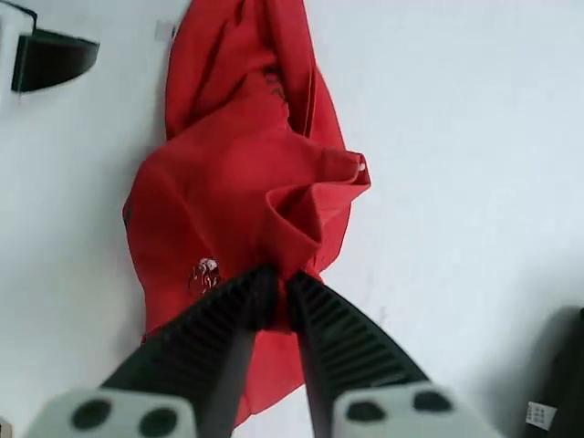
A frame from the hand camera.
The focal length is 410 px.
I want to know how far the surface at [308, 86] is from the camera.
Answer:
Approx. 25.2 cm.
From the camera's point of view, is the surface at [110, 209] more than 13 cm away?
Answer:
Yes.
i need the depth for the surface at [112, 270]
Answer:
Approx. 25.5 cm.
Depth reading at the surface at [295, 105]?
Answer:
Approx. 25.3 cm.
Now find how far the surface at [308, 86] is from the surface at [112, 270].
Answer:
Approx. 16.6 cm.
Guess how far the surface at [527, 336] is from the lens.
Answer:
Approx. 27.3 cm.
Estimate the distance between the camera and the surface at [345, 269].
Answer:
Approx. 26.5 cm.
